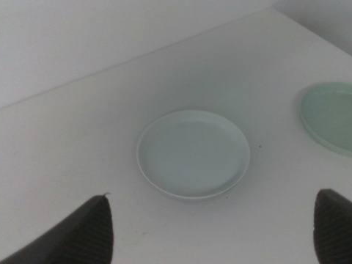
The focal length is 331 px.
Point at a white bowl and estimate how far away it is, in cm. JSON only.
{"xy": [194, 153], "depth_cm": 56.7}
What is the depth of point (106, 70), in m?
0.706
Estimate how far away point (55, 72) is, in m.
0.636
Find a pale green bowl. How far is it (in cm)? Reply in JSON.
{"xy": [349, 118], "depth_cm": 63.7}
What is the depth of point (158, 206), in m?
0.501
